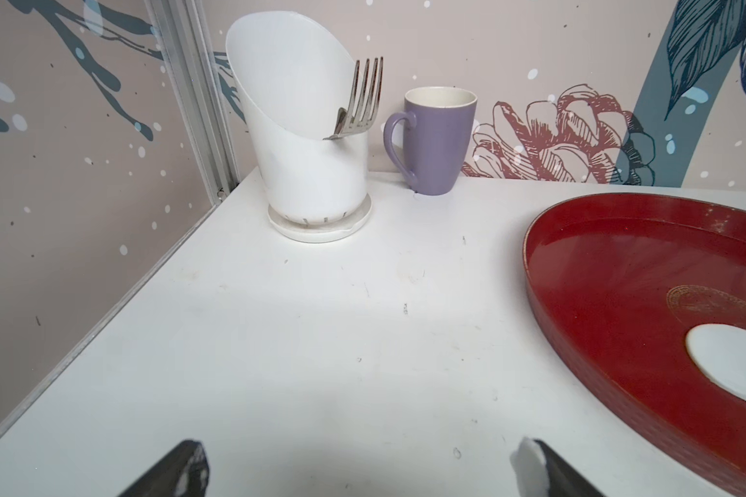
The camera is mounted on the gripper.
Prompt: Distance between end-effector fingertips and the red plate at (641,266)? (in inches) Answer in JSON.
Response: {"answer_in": 13.1}

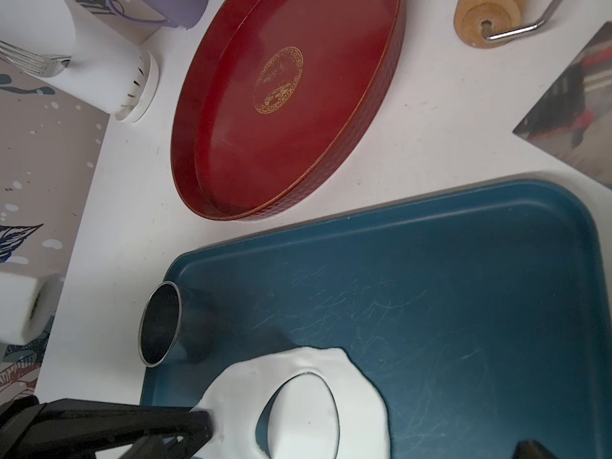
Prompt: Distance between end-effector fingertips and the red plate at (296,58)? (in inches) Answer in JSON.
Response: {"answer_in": 13.6}

